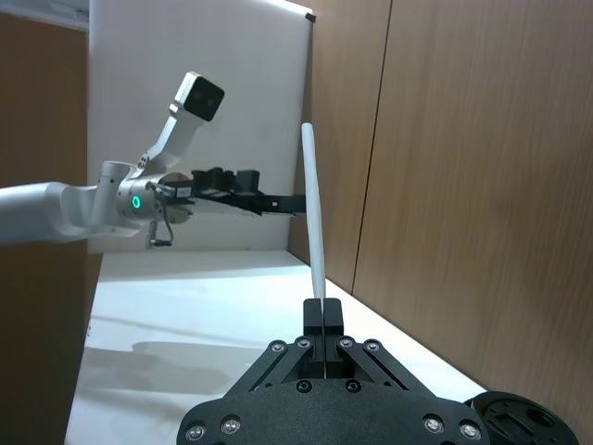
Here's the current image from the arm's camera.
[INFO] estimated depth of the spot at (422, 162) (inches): 24.5
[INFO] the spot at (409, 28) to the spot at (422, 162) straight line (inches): 10.0
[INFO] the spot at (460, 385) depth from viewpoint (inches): 20.0
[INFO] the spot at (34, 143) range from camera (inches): 31.3
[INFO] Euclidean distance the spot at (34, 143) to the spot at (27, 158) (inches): 1.4
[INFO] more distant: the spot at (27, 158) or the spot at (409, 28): spot at (27, 158)
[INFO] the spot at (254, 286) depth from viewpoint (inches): 31.8
